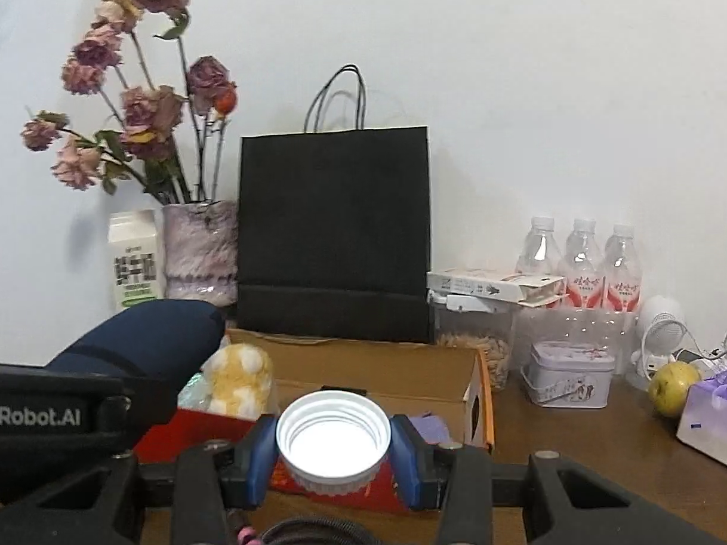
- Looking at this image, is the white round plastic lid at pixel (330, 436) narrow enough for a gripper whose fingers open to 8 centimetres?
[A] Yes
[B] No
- A
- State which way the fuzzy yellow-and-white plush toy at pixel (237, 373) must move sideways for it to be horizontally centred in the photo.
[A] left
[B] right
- B
